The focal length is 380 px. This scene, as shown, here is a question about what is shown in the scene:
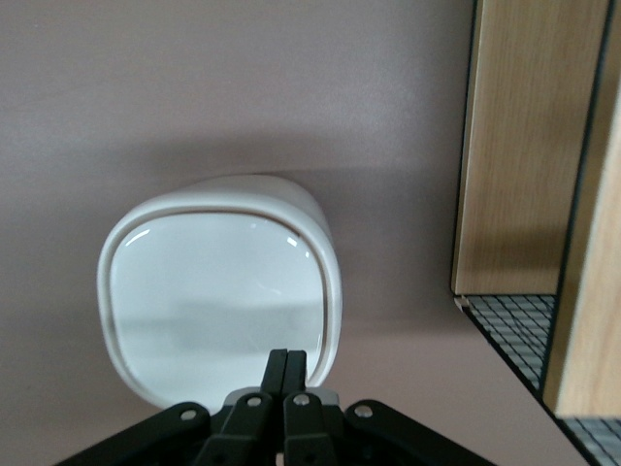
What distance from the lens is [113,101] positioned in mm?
303

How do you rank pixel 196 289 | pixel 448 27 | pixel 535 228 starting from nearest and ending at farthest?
pixel 196 289 < pixel 448 27 < pixel 535 228

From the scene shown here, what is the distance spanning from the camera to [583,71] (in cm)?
27.7

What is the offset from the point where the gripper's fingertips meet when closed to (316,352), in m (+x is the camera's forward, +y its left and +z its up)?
(0.055, -0.011, -0.014)

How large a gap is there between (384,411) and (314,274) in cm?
10.5

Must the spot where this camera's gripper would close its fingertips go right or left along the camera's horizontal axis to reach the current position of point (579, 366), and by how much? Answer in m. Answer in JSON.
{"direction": "right", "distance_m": 0.136}

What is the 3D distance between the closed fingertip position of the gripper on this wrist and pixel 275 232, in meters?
0.07

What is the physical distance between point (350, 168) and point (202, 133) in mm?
127

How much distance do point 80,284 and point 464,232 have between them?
0.35 m

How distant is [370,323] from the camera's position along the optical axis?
354 mm

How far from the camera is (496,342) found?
263 mm

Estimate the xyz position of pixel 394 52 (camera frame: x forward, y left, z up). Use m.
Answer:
(0.292, -0.063, 0.142)

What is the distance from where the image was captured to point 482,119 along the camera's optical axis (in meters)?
0.29

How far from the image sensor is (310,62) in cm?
29.5

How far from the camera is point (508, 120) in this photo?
0.29 metres

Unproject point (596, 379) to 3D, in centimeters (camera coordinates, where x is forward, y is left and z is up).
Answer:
(17.9, -13.6, -7.0)

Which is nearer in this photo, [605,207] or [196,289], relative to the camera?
[605,207]

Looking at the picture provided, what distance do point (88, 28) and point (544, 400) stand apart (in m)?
0.40

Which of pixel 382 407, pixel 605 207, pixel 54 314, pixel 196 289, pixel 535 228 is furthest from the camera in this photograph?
pixel 54 314

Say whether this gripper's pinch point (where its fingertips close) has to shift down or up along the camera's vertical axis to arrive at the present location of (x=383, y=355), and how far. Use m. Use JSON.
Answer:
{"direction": "down", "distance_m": 0.065}

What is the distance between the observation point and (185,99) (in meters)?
0.30

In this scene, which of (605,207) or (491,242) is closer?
(605,207)

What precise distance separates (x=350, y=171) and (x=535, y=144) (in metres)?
0.15

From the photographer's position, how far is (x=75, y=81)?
0.982ft

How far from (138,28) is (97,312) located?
0.25m

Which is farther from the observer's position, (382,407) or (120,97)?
(120,97)

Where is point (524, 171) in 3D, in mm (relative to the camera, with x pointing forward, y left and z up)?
(298, -168, 50)
